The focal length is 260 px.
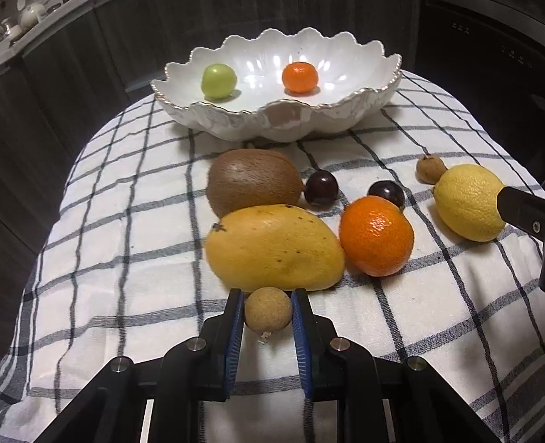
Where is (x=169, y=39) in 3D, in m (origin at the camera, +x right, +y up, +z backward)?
(-0.305, 0.553, -0.581)

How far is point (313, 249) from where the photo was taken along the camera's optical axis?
0.130 meters

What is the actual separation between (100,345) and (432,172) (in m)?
0.285

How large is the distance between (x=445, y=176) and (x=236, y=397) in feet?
0.637

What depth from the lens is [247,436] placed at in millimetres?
96

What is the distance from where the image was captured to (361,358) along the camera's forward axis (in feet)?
0.219

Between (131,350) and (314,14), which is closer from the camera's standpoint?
(131,350)

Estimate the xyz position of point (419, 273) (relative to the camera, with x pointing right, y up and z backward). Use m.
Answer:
(0.096, -0.033, -0.145)

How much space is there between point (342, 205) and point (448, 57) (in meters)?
0.726

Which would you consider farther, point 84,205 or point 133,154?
point 133,154

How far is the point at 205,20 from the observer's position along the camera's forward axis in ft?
1.830

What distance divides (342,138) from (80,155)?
14.45 inches

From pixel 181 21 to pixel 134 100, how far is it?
32.1cm

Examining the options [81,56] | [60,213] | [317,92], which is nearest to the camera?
[60,213]

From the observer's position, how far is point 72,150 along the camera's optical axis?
0.790 metres

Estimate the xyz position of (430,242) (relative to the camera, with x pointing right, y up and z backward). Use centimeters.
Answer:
(11.4, -1.4, -15.8)

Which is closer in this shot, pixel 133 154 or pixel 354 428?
pixel 354 428

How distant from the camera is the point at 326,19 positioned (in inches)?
23.18

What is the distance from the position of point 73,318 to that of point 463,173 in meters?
0.305

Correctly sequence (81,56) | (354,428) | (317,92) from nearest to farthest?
(354,428)
(317,92)
(81,56)

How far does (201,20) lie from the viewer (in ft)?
1.819

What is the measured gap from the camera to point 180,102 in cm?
26.3

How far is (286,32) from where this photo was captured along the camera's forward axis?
62.1 cm
